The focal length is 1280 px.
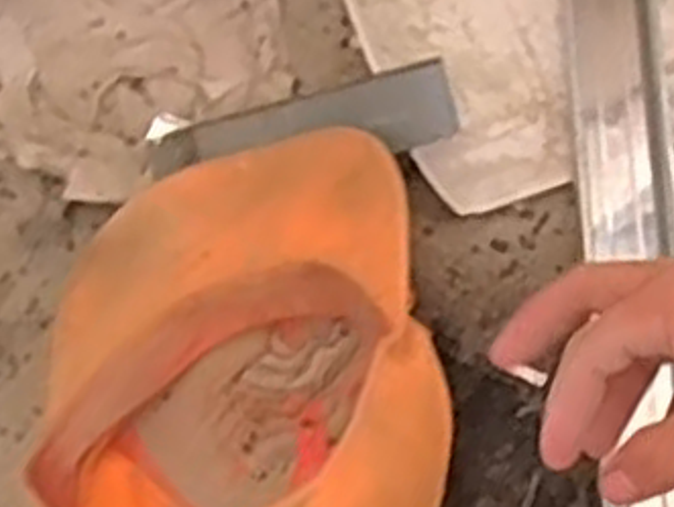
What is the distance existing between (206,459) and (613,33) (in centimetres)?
30.4

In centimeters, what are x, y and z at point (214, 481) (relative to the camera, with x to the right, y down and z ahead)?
(-5.6, 10.6, 60.6)

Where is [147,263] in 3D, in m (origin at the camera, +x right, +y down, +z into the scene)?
(-0.089, 0.005, 0.621)

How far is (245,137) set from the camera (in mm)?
650

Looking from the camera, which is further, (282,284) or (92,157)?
(92,157)

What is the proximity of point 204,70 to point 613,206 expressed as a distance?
22.6 cm

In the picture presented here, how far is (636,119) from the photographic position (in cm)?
64.4

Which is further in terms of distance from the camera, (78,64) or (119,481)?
(78,64)

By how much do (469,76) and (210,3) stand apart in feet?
0.476

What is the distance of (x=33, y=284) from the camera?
0.658m

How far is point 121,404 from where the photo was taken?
23.06 inches

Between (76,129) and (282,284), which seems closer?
(282,284)

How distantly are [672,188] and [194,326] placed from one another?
245 millimetres

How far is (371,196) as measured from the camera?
575mm

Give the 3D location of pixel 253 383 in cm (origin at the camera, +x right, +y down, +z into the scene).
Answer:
(-4.0, 6.2, 62.2)

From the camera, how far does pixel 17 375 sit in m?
0.641

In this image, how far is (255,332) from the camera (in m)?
0.618

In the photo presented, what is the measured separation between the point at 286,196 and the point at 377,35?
0.425 ft

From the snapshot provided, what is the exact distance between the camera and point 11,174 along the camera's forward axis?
678 millimetres

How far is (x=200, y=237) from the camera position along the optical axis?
2.038 feet

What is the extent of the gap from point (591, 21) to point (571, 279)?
10.29 inches
